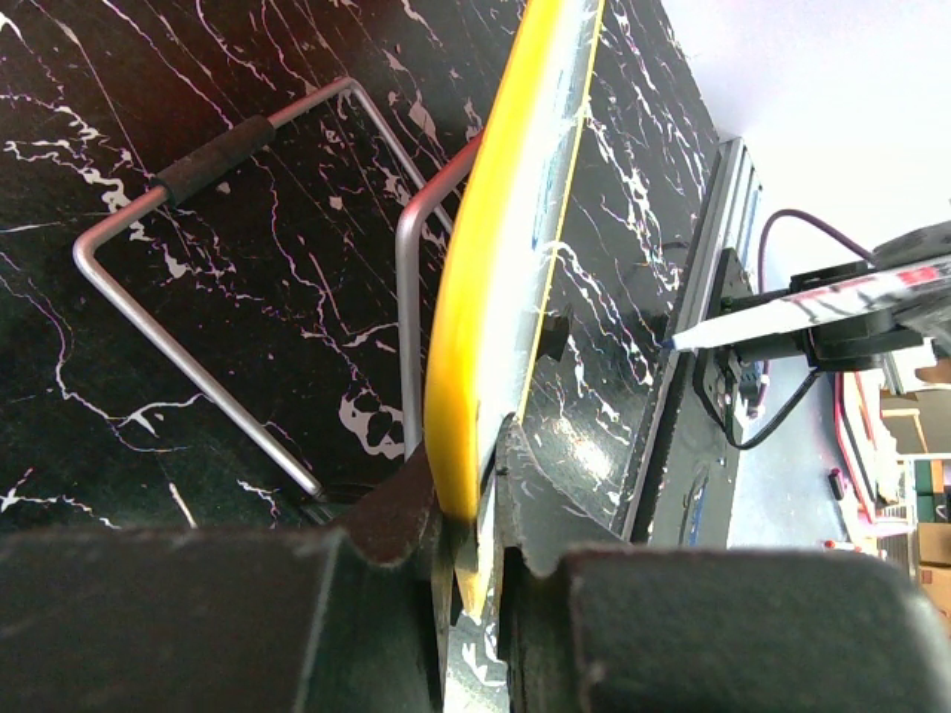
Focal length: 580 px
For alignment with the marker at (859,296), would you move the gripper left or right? Right.
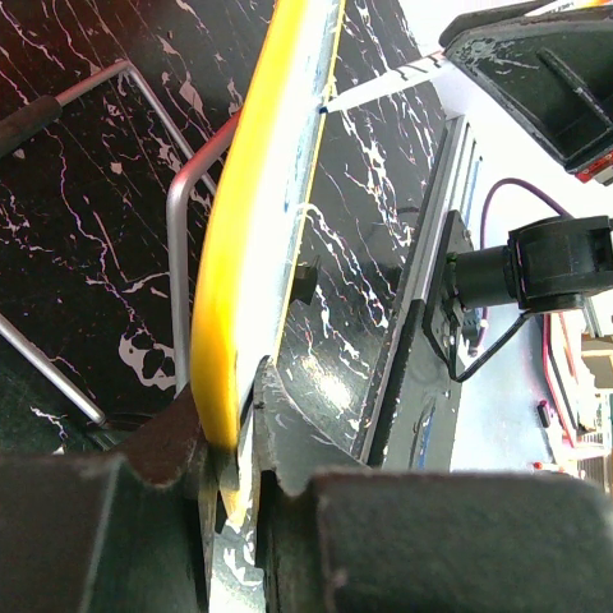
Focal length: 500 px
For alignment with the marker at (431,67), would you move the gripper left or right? Right.
